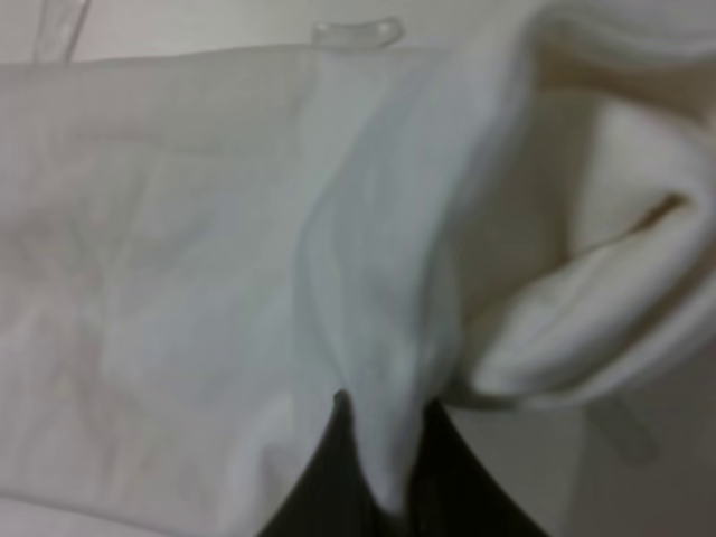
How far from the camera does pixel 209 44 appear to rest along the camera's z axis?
22.2cm

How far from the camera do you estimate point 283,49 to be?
8.56 inches

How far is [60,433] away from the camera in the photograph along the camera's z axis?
8.80 inches

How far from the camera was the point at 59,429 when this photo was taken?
224 mm

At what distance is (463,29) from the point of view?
0.206 metres

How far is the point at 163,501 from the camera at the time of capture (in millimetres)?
213

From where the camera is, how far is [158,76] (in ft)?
0.736

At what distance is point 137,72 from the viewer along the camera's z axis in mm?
226

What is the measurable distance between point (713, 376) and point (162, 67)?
0.641 feet

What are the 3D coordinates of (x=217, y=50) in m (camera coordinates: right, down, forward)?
(-0.045, -0.072, 0.222)

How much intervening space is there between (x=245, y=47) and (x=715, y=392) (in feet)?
0.582

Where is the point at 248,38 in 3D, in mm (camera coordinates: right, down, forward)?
(-35, -76, 220)

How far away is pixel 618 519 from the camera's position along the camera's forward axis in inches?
7.78

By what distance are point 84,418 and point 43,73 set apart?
118 millimetres

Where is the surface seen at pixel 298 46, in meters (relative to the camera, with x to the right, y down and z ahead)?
(-0.018, -0.072, 0.217)
